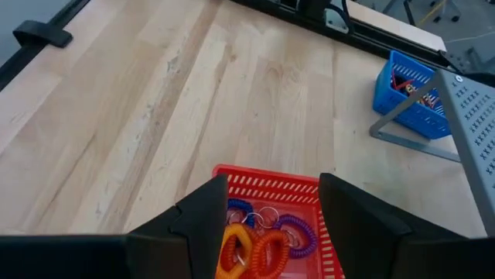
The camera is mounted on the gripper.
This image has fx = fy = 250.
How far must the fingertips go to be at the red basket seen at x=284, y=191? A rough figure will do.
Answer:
The red basket seen at x=284, y=191 is 0.18 meters away.
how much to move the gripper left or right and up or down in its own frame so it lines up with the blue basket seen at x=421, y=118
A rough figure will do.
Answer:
Move the gripper 0.27 meters to the right and 0.05 meters down.
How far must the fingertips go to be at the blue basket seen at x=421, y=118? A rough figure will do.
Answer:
The blue basket seen at x=421, y=118 is 0.41 meters away.
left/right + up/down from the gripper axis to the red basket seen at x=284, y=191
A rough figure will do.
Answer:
Aligning the claw with the red basket seen at x=284, y=191 in the tool frame takes 0.03 meters to the right and 0.10 meters down.
